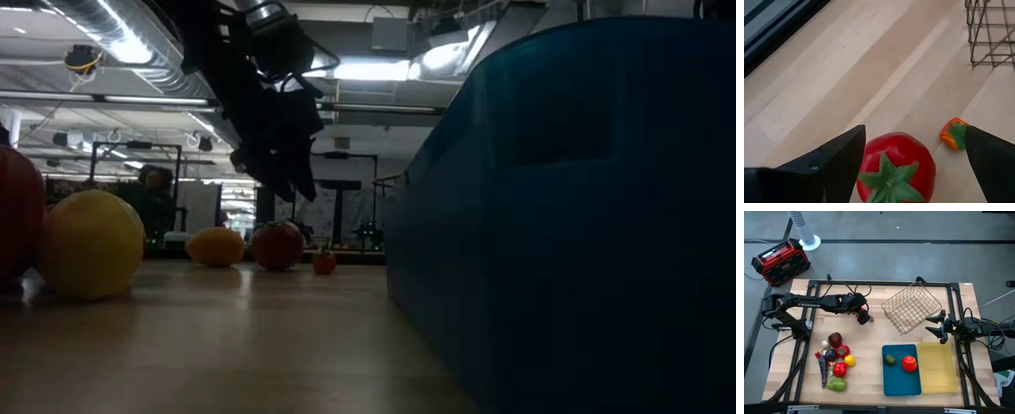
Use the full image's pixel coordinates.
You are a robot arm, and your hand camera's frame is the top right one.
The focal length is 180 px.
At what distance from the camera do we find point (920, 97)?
0.21 metres

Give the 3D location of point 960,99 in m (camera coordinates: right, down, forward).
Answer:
(0.095, -0.003, 0.205)

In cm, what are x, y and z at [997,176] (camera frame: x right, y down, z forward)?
(5.3, 3.4, 7.6)

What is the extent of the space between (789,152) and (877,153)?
0.12 metres

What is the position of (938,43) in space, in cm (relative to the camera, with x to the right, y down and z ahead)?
(7.7, -7.5, 23.0)

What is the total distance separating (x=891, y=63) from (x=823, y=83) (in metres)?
0.09

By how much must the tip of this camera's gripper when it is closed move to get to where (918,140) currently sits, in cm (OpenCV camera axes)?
(2.2, 2.2, 9.1)

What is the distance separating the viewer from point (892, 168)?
0.14m

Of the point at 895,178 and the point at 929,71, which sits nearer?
the point at 895,178

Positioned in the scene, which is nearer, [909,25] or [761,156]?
[761,156]

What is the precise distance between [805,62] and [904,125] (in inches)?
6.03

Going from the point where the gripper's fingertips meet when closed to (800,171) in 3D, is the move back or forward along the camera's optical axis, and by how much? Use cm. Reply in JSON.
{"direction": "back", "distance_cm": 5.1}

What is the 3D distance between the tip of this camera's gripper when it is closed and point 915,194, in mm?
49

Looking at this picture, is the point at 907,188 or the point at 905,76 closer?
the point at 907,188

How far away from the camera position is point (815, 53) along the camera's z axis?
25.2cm

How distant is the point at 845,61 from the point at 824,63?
27 mm

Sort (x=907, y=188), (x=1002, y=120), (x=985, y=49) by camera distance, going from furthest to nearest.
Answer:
(x=985, y=49) → (x=1002, y=120) → (x=907, y=188)

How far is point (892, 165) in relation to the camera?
0.457 ft

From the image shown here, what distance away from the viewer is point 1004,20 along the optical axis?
227 mm

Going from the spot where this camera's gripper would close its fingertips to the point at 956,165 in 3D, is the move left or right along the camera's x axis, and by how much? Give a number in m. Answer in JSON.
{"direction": "right", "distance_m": 0.060}

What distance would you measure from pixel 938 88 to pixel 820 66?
15.4cm

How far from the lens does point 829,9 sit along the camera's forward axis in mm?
271

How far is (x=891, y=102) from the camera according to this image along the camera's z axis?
216mm

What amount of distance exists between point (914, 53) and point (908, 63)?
1.6cm

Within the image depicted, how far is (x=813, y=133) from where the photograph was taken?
8.61 inches

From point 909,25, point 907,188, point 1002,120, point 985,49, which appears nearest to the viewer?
point 907,188

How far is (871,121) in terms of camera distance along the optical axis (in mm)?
213
